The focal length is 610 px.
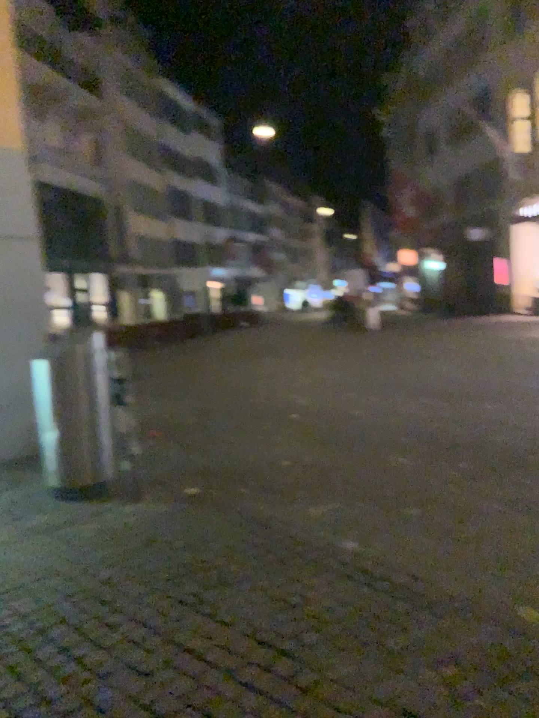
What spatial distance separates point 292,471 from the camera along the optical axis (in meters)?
4.81

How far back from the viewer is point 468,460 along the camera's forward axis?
4758 mm

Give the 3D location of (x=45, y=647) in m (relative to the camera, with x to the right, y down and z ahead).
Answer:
(-0.99, 1.31, 2.68)

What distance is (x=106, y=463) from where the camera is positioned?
468 cm

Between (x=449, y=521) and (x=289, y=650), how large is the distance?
60.1 inches

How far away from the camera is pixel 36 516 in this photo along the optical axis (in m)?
4.28

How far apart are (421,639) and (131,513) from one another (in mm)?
2267

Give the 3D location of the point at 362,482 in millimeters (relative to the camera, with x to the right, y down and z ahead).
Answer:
(687, 961, 4441)

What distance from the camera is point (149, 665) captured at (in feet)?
8.18

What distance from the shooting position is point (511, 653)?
239 cm

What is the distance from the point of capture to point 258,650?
8.28 ft

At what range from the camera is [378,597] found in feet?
9.42

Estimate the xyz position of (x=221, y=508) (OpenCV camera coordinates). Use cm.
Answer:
(-32, 108, 417)

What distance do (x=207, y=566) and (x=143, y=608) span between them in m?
0.48

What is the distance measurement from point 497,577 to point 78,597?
6.85 feet

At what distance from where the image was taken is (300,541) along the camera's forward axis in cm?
355
